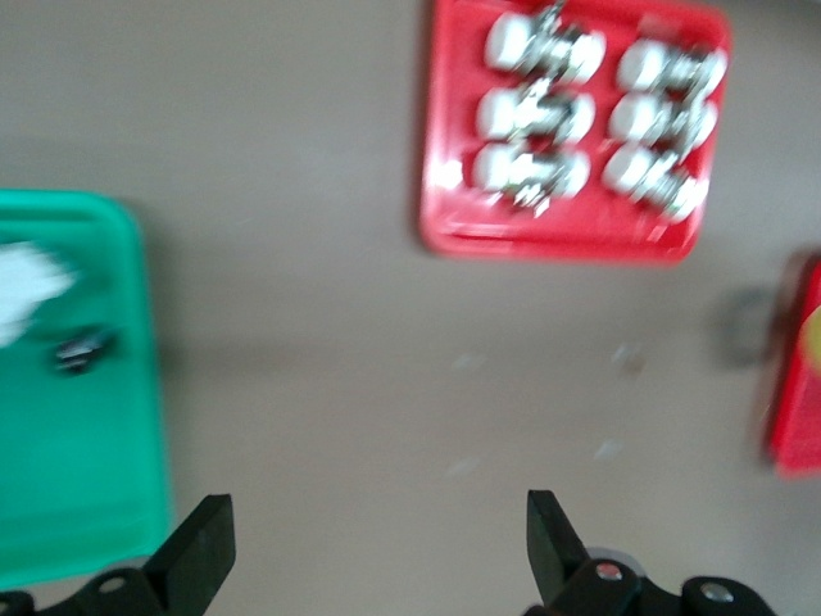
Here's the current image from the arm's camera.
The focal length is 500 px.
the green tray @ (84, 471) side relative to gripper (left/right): left
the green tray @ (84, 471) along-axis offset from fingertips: 0.276m
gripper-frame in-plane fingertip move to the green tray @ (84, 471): 0.292m left, then 0.107m down
